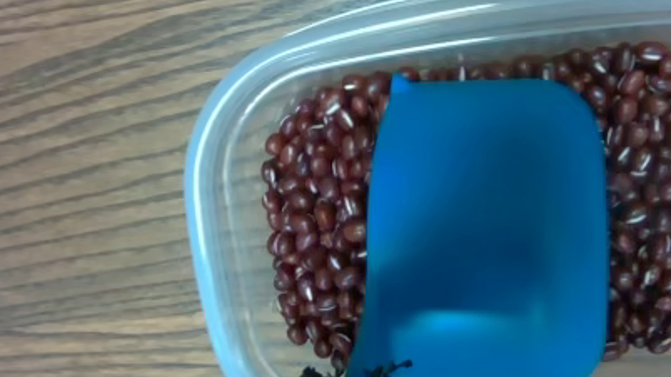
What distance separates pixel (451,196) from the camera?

11.9 cm.

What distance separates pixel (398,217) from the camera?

11.9 cm.

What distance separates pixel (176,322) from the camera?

22.7 cm.

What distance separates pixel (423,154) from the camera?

12.4 cm.

